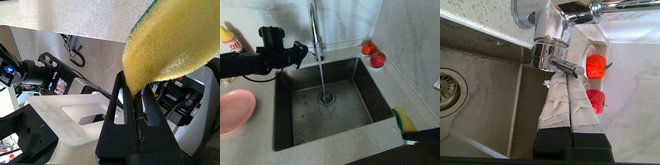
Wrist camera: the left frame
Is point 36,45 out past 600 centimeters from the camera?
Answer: no
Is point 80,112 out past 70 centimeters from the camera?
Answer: no
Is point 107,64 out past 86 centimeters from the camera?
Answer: yes
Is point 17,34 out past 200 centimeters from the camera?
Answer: yes
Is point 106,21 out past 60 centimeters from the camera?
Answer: no
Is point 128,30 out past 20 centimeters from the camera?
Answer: yes
